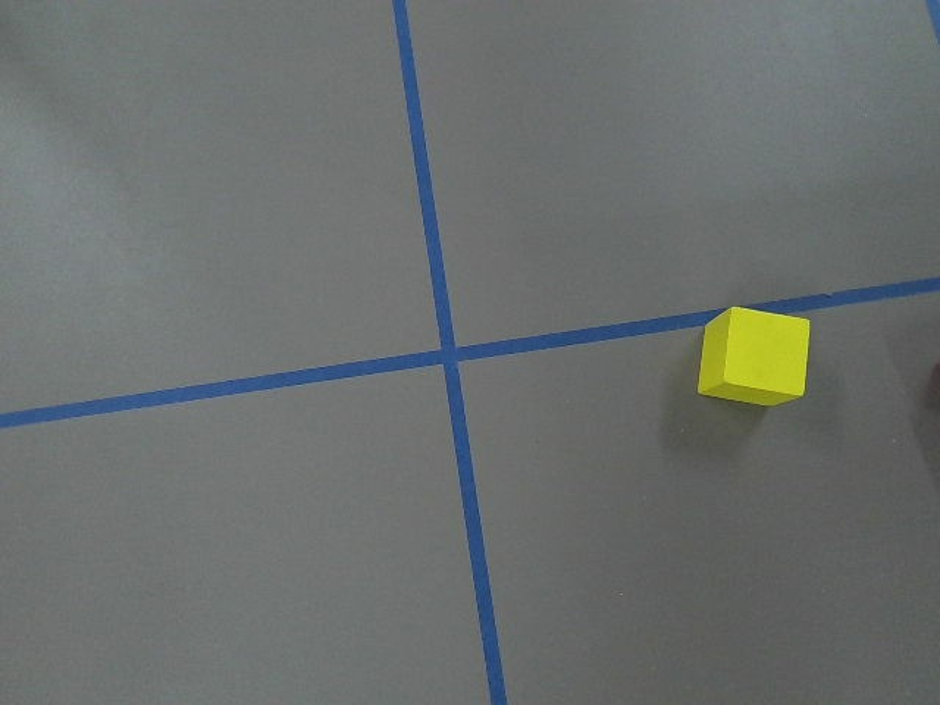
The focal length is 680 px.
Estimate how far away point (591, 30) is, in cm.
51.3
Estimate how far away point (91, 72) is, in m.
0.515
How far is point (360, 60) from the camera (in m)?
0.512
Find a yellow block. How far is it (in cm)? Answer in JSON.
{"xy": [755, 351], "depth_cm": 42.0}
